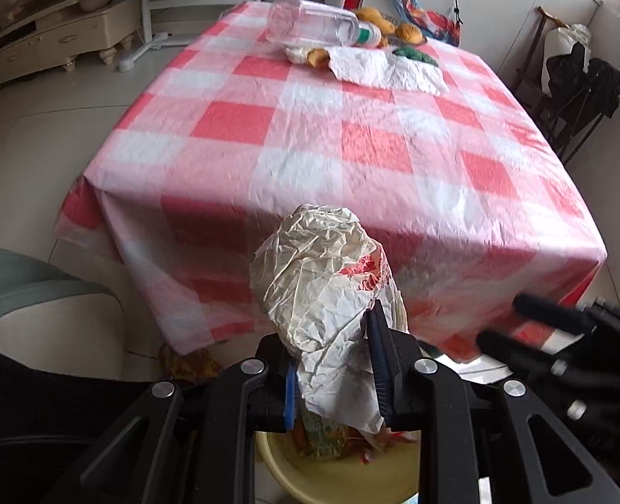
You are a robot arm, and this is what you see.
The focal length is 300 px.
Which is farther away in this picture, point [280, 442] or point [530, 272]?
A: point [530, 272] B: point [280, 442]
B

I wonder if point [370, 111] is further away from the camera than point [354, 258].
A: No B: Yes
B

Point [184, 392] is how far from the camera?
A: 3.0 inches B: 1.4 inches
A

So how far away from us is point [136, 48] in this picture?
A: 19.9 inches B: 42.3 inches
B

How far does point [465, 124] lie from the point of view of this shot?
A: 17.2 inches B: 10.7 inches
B

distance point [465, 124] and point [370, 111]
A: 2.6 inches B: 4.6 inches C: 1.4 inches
B

